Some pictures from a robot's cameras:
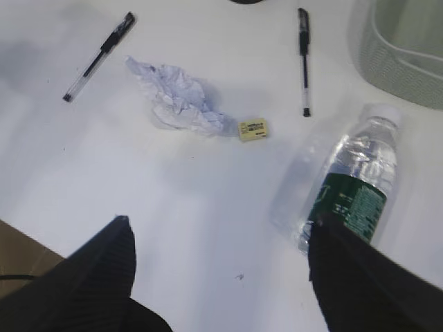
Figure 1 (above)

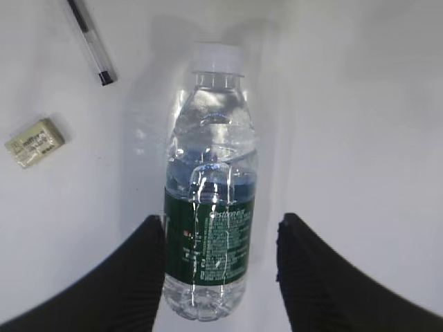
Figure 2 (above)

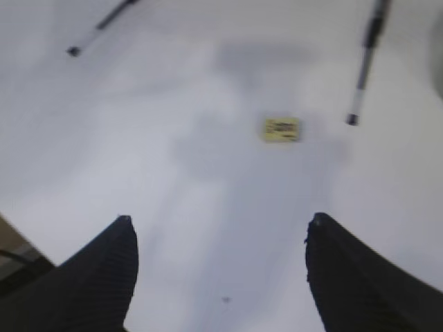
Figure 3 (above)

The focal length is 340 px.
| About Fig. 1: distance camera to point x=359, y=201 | 0.315 m |
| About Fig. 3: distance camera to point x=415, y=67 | 0.335 m |
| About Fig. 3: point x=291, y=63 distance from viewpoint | 0.347 m |
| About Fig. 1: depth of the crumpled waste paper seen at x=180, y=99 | 0.363 m |
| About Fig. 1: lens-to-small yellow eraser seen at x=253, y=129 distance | 0.393 m |
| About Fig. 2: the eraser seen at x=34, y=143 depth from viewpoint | 0.237 m |
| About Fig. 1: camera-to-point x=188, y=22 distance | 0.462 m |
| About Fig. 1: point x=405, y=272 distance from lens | 0.081 m |
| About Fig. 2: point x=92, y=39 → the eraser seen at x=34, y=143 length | 0.082 m |
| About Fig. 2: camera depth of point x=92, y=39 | 0.235 m |
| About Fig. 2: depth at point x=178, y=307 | 0.229 m |
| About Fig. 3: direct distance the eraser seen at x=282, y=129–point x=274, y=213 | 0.079 m |
